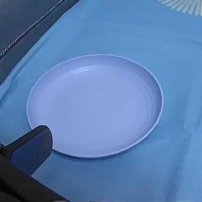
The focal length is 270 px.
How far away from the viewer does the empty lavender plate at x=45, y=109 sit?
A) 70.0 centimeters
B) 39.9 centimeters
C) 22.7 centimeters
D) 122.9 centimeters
B)

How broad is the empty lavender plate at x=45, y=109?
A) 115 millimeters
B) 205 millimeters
B)

